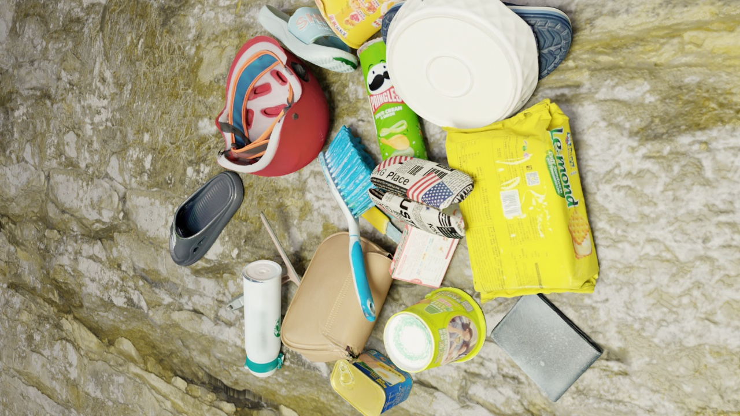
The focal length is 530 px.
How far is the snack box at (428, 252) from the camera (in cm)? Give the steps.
Opposite edges: (396, 250), (449, 265)
Actual size parallel to the image plane ≈ 8.0 cm
Size in the image = √((449 - 396)² + (265 - 250)²) = 55 px
Depth = focal length · actual size / size in the image = 530 · 8.0 / 55 = 77.1 cm
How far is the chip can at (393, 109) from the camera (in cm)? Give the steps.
Opposite edges: (375, 38), (405, 156)
Actual size parallel to the image plane ≈ 18.2 cm
Size in the image = √((405 - 375)² + (156 - 38)²) = 122 px
Depth = focal length · actual size / size in the image = 530 · 18.2 / 122 = 79.1 cm
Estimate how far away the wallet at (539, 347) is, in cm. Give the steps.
Opposite edges: (510, 309), (580, 376)
Actual size parallel to the image plane ≈ 12.8 cm
Size in the image = √((580 - 510)² + (376 - 309)²) = 97 px
Depth = focal length · actual size / size in the image = 530 · 12.8 / 97 = 69.9 cm
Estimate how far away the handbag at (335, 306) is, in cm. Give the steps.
Opposite edges: (368, 240), (310, 360)
Actual size parallel to the image plane ≈ 20.8 cm
Size in the image = √((368 - 310)² + (360 - 240)²) = 133 px
Depth = focal length · actual size / size in the image = 530 · 20.8 / 133 = 82.9 cm
